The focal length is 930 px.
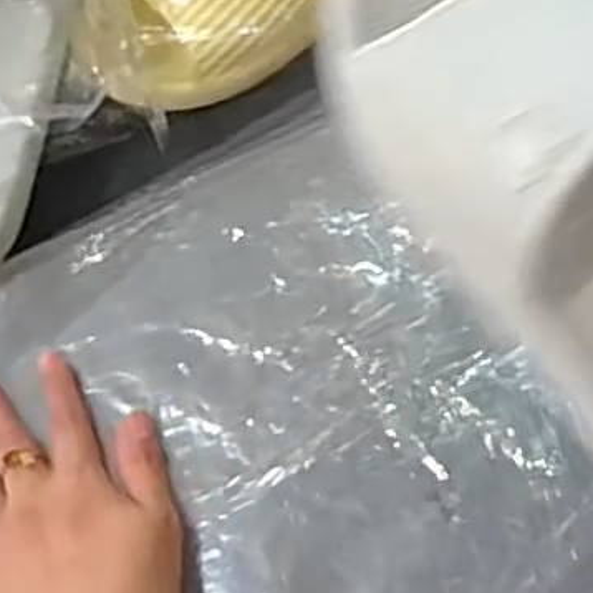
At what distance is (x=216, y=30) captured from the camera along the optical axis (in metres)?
0.521

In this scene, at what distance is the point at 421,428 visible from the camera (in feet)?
1.427

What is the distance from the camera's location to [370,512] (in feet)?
1.390

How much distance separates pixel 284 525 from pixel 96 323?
5.67 inches

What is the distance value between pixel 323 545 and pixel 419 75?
22.1 centimetres

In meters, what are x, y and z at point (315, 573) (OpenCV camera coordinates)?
(0.009, 0.124, 0.417)

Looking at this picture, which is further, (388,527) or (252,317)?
(252,317)

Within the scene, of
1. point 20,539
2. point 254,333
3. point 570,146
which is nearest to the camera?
point 570,146

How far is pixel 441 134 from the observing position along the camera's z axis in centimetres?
30.1

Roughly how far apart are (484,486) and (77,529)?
0.179 metres

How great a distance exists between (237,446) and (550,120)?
0.753ft

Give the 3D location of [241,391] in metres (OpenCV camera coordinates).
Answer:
(-0.026, 0.047, 0.461)

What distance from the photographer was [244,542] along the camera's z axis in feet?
1.395

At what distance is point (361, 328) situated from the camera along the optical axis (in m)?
0.464

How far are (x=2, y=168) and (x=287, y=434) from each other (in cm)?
19.6

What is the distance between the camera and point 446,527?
41.5 centimetres

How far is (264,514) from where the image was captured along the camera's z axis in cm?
43.1

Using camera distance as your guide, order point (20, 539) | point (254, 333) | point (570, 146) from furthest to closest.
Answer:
point (254, 333), point (20, 539), point (570, 146)

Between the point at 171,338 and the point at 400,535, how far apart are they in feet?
0.500

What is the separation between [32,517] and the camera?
1.375 feet

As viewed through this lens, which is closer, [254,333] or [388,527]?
[388,527]

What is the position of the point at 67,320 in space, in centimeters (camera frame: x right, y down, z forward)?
(-11.4, 1.2, 48.9)
